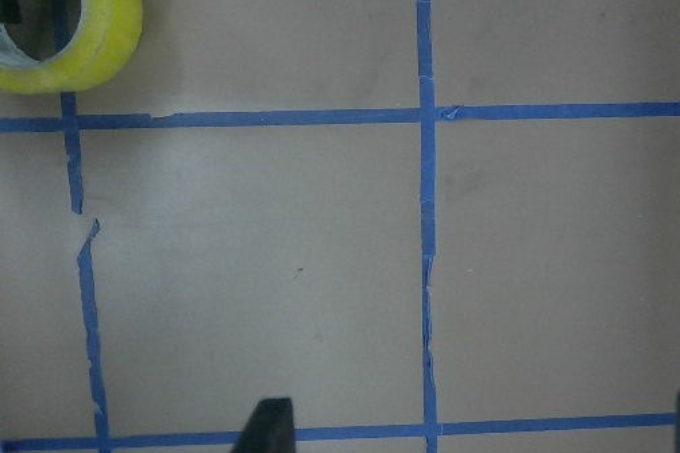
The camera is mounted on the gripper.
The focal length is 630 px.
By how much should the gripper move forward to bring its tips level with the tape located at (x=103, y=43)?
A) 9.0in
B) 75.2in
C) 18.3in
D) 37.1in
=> A) 9.0in
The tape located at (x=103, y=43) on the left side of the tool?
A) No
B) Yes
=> B) Yes
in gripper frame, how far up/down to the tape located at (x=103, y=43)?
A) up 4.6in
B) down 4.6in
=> A) up 4.6in
